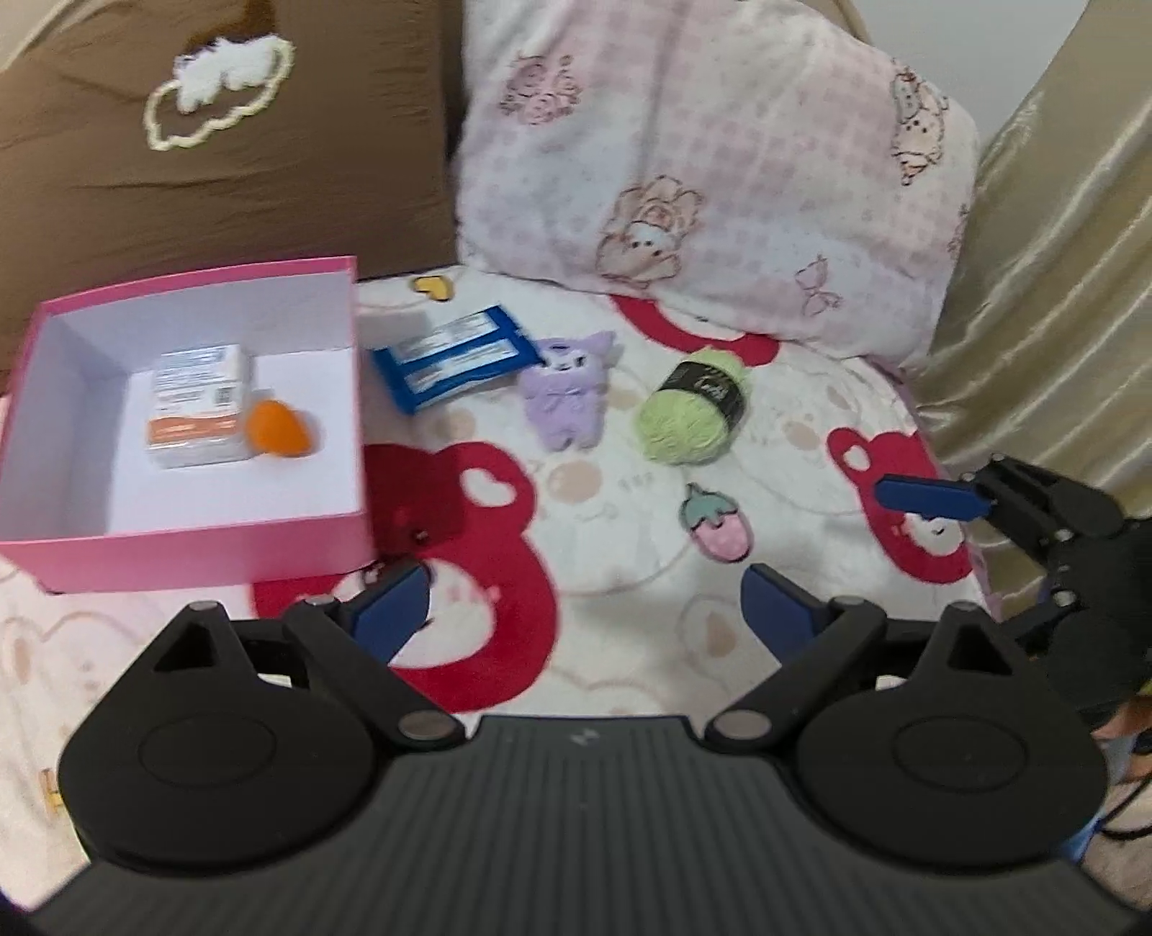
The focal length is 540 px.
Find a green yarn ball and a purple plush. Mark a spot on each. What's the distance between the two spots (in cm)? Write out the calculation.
Green yarn ball: pixel (692, 411), depth ≈ 44.3 cm
Purple plush: pixel (566, 397), depth ≈ 45.4 cm
Offset in the image plane ≈ 10.6 cm
Depth offset = 45.4 - 44.3 = 1.1 cm
Total distance = sqrt(offset in the image plane^2 + depth offset^2) = sqrt(10.6^2 + 1.1^2) = 10.7 cm
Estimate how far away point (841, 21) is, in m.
0.412
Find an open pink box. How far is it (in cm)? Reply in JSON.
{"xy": [188, 559], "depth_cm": 26.6}
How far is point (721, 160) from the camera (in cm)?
47.1
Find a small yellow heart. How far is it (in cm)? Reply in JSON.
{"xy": [433, 286], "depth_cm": 49.4}
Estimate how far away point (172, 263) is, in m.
0.352
